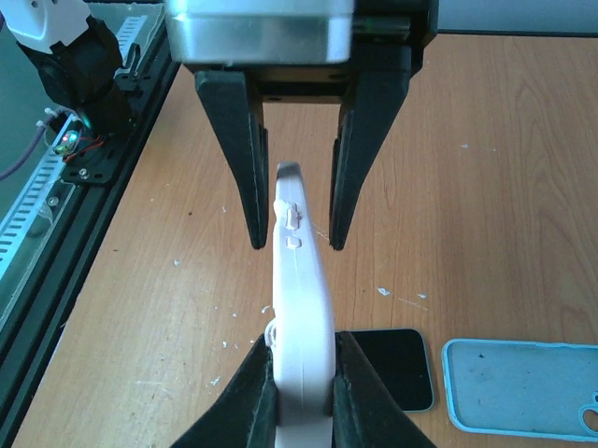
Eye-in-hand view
Is the pale pink cased phone at (301, 299) or is the point at (549, 383) the farther one from the camera?

The point at (549, 383)

Along the viewing direction, how far away is the point at (359, 87) (centimetres)?

13.6 cm

Is the point at (443, 320) or the point at (299, 353) the nearer one?

The point at (299, 353)

From where this photo was taken, how far away is the point at (476, 231) (centimetres)?

39.5 cm

Please estimate how far the pale pink cased phone at (301, 299) lies from the point at (362, 90). [centimetres]

9.0 cm

how far apart the point at (549, 383) and the point at (440, 342)
[centimetres]

9.4 cm

Tell me the distance from the camera to the point at (362, 90). [centimetres]

13.6 cm

Give me the direct distance from the point at (443, 320) to the point at (299, 353). [centimetres]

32.1 cm

